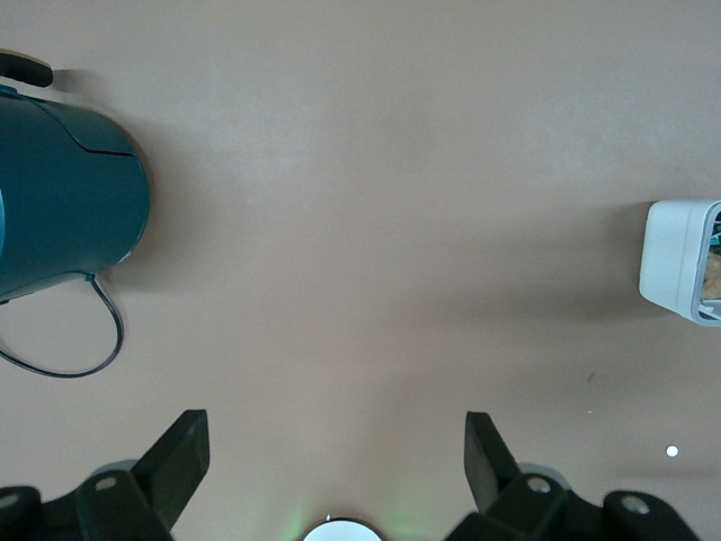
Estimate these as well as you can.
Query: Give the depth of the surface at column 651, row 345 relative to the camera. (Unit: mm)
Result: 645 millimetres or so.
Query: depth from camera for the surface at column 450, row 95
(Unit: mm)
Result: 577 millimetres from the camera.
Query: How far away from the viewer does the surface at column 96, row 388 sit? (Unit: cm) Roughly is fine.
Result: It's 68 centimetres away.
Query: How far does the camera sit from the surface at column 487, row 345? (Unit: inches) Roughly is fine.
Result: Its depth is about 26 inches.
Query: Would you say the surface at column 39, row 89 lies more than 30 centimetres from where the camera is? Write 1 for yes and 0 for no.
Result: 1
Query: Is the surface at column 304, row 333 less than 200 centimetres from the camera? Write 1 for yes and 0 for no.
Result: 1
